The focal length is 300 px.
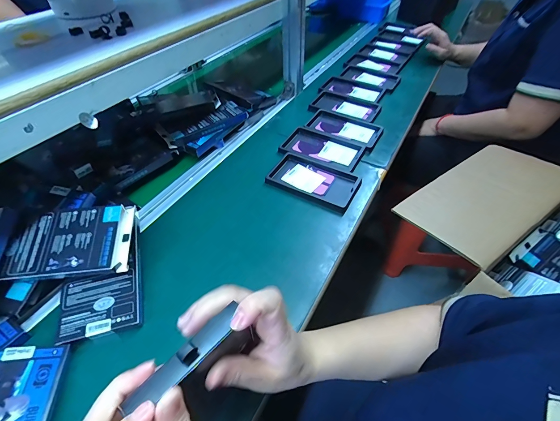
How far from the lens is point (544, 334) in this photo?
0.209m

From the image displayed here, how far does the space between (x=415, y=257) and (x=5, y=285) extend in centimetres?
110.8

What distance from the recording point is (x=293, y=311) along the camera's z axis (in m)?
0.391

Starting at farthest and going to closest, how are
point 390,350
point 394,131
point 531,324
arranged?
point 394,131, point 390,350, point 531,324

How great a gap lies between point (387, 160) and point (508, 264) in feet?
0.901

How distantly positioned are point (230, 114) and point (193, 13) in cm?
37.8

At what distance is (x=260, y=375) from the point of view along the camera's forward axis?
0.776ft

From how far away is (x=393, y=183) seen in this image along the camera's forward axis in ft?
3.311

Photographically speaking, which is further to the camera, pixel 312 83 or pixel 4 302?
pixel 312 83

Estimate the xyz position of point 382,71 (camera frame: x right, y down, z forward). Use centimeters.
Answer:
(29.9, -40.4, 86.2)

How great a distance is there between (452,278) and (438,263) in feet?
0.443

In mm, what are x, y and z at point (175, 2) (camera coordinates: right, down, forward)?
(-268, -531, 757)

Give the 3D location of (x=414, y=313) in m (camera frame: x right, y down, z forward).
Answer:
(0.166, 0.128, 0.366)

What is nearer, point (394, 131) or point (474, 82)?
point (394, 131)

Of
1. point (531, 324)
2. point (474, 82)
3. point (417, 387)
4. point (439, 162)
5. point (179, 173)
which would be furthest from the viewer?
point (439, 162)

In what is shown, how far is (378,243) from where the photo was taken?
112.9 cm

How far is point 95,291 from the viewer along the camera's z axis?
37.8cm

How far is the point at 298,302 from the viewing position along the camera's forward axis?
1.310ft

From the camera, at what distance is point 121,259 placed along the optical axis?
1.256 feet

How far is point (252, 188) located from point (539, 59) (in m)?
0.590

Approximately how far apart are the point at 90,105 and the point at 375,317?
17.45 inches

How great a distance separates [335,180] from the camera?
1.813 feet
